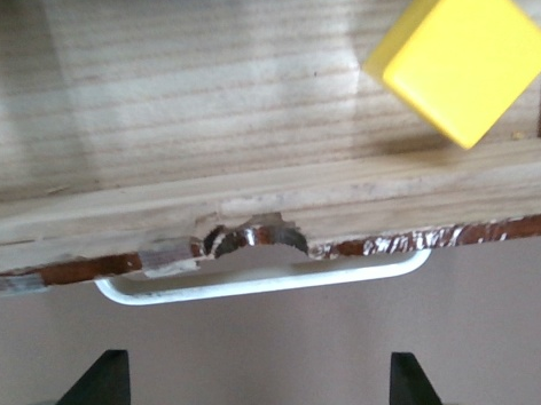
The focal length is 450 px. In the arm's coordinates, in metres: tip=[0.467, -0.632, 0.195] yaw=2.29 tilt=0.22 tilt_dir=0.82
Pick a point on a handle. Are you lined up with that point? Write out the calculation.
Handle: pixel (263, 283)
Spot straight below the gripper: (264, 295)
Offset right in the picture: about 0.000 m
Offset up in the picture: about 0.006 m
Picture right, in the arm's axes = (cos(yaw), sin(yaw)) = (cos(2.29), sin(2.29)) = (-0.659, 0.752)
Picture up, in the arm's axes = (-sin(yaw), cos(yaw)) = (-0.752, -0.659)
Move = offset right * picture right + offset up * picture up = 0.000 * (-0.659, 0.752) + 0.006 * (-0.752, -0.659) = (-0.005, -0.004) m
New position = tip + move = (0.467, -0.632) + (-0.005, -0.004) = (0.462, -0.636) m
Length of the move = sqrt((-0.005)^2 + (-0.004)^2) = 0.006 m
Lined up (within 0.02 m)? 0.006 < 0.02, so yes
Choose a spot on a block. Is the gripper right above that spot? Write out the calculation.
Block: pixel (462, 56)
Spot straight below the gripper: (264, 295)
Offset right in the picture: about 0.079 m
Offset up in the picture: about 0.112 m
Picture right, in the arm's axes = (cos(yaw), sin(yaw)) = (cos(2.29), sin(2.29)) = (-0.659, 0.752)
Picture up, in the arm's axes = (-sin(yaw), cos(yaw)) = (-0.752, -0.659)
Move = offset right * picture right + offset up * picture up = 0.079 * (-0.659, 0.752) + 0.112 * (-0.752, -0.659) = (-0.136, -0.014) m
New position = tip + move = (0.467, -0.632) + (-0.136, -0.014) = (0.331, -0.646) m
Length of the move = sqrt((-0.136)^2 + (-0.014)^2) = 0.137 m
Lined up (within 0.02 m)? 0.137 >= 0.02, so no
